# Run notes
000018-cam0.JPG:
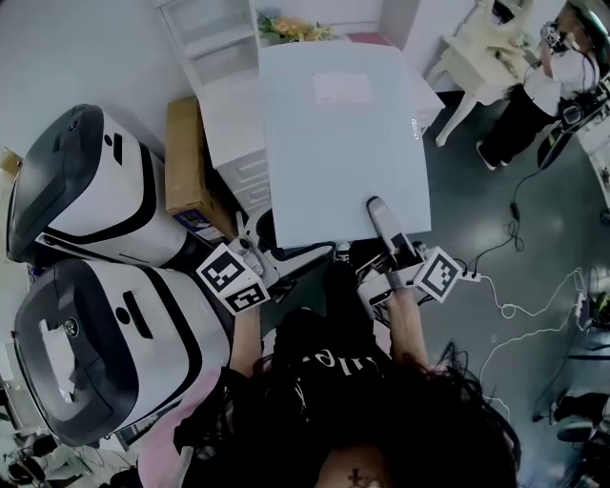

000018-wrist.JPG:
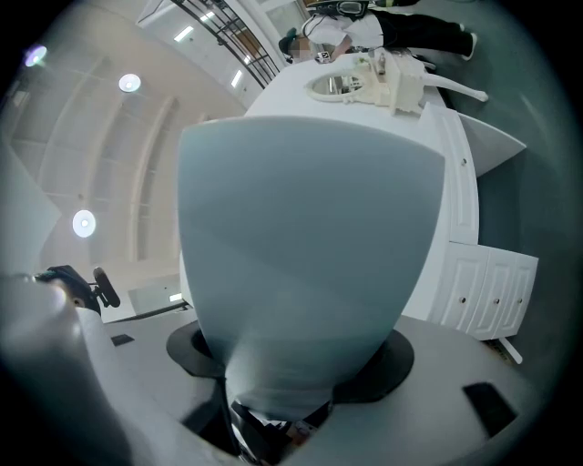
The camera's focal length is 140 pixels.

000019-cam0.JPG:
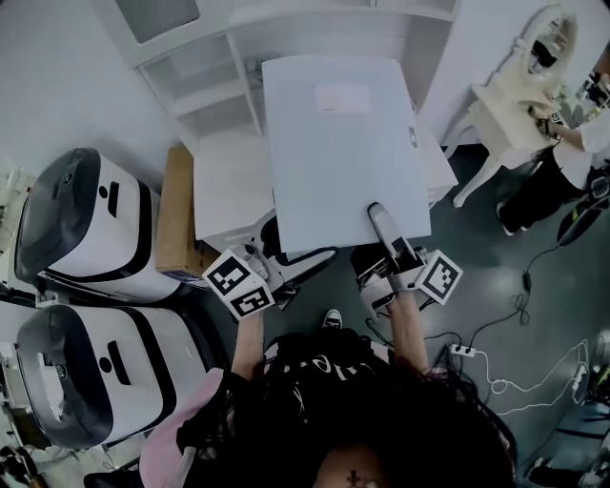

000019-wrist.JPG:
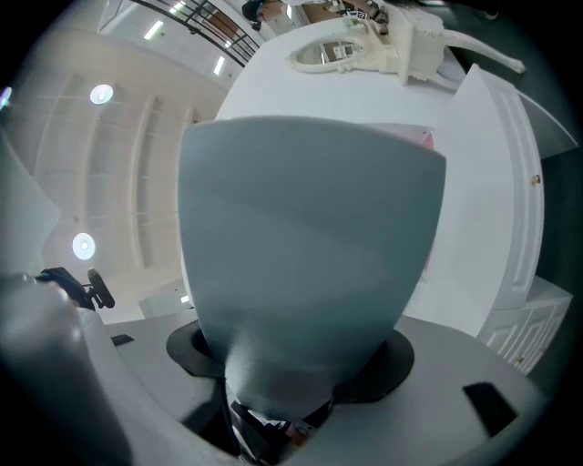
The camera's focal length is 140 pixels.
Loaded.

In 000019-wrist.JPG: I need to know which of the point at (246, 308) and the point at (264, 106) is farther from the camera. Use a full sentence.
As for the point at (246, 308) and the point at (264, 106), the farther away is the point at (264, 106).
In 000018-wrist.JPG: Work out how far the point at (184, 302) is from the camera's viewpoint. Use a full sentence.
Along the camera's viewing axis, the point at (184, 302) is 7 ft out.
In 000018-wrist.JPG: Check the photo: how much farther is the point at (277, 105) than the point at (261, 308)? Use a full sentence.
From the camera, the point at (277, 105) is more distant than the point at (261, 308) by 4 ft.
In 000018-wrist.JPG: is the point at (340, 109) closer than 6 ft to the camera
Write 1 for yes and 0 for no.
1
